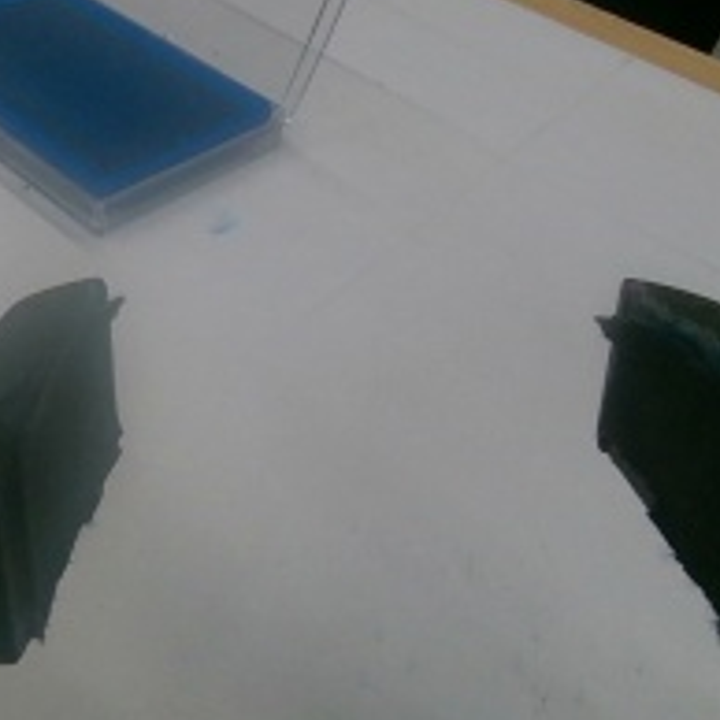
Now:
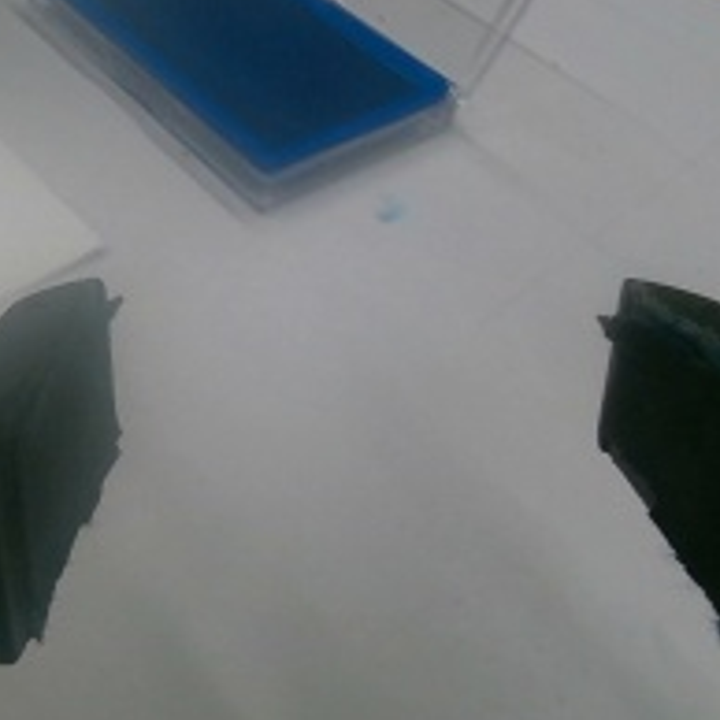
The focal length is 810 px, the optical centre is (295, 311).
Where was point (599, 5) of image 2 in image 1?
[420, 28]
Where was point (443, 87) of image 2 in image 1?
[268, 108]
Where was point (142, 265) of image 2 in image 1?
out of view
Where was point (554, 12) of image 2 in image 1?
[379, 37]
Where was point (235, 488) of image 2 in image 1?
hidden
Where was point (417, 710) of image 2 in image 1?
[247, 658]
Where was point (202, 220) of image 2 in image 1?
[42, 246]
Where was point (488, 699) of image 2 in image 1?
[312, 641]
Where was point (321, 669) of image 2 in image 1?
[156, 633]
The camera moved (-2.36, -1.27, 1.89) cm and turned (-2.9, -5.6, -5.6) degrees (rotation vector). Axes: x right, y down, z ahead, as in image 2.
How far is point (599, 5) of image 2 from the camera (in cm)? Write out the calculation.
Match in image 1: (420, 28)
Lens distortion: small
Without the rotation = (420, 28) rotated by (2.9, 5.6, 5.6) degrees = (536, -8)
Parallax in x = 536 − 599 = -63 px
Pixels from centre = 536 − 295 = 241 px
Depth = (focal length × move right − pixels from centre × move ahead) / parallax = (810 × (-2.36) − 241 × 1.89) / (-63) = (-1911.6 − 455.49) / (-63) = -2367.09 / (-63) = 37.6 cm
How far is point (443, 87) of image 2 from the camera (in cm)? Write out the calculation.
Match in image 1: (268, 108)
Lens distortion: small
Without the rotation = (268, 108) rotated by (2.9, 5.6, 5.6) degrees = (370, 65)
Parallax in x = 370 − 443 = -73 px
Pixels from centre = 370 − 295 = 75 px
Depth = (focal length × move right − pixels from centre × move ahead) / parallax = (810 × (-2.36) − 75 × 1.89) / (-73) = (-1911.6 − 141.75) / (-73) = -2053.35 / (-73) = 28.1 cm
